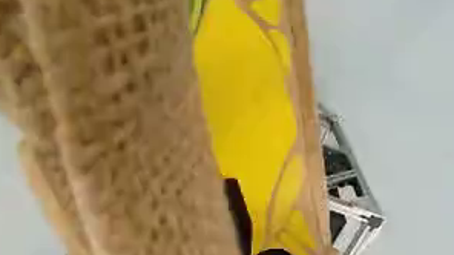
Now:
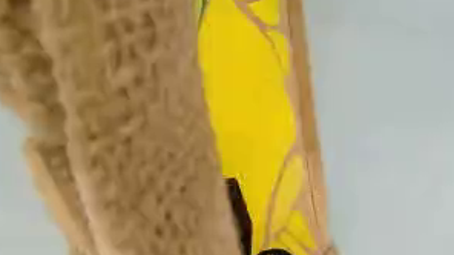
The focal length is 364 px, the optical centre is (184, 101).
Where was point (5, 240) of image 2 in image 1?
out of view
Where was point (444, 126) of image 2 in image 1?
out of view
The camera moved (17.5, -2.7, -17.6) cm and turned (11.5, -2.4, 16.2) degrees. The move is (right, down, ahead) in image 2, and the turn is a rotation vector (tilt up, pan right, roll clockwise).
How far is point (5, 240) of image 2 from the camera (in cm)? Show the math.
Same point in image 1: out of view, so can't triangulate
Depth by eye ≈ 161.3 cm
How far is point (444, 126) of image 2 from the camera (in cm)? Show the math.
Same point in image 1: out of view, so can't triangulate
Depth by eye ≈ 120.7 cm
